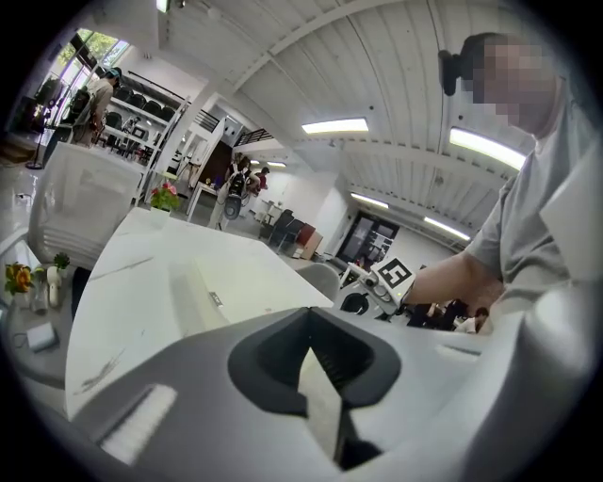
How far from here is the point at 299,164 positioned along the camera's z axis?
4.675 metres

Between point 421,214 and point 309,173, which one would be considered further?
point 309,173

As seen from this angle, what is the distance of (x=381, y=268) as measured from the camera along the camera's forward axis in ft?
0.924

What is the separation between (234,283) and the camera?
381mm

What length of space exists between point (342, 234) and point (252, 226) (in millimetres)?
3159

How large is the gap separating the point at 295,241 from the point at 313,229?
24.75 inches

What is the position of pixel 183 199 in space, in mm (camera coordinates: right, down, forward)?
(-2623, -874, 2492)

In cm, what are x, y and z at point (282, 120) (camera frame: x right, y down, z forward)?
(-50.7, -279.2, 276.2)

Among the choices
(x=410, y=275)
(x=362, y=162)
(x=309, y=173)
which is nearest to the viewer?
(x=410, y=275)

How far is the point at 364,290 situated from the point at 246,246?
60.6cm

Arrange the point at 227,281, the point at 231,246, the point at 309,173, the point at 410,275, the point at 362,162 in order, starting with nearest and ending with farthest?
the point at 410,275
the point at 227,281
the point at 231,246
the point at 362,162
the point at 309,173

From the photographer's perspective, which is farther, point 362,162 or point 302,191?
point 302,191

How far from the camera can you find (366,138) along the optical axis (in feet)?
7.088

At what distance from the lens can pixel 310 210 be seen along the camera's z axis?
14.040 ft

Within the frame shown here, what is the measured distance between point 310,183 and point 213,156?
17.697ft

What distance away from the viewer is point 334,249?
5315mm

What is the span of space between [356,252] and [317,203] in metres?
2.269

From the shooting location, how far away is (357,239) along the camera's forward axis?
4.930m

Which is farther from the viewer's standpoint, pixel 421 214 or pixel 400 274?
pixel 421 214

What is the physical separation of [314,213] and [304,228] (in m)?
0.538

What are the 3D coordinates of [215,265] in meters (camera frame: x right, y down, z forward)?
(-0.280, 0.085, 0.404)

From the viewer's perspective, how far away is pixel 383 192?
3.732 m

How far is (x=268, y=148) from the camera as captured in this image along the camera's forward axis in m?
4.256
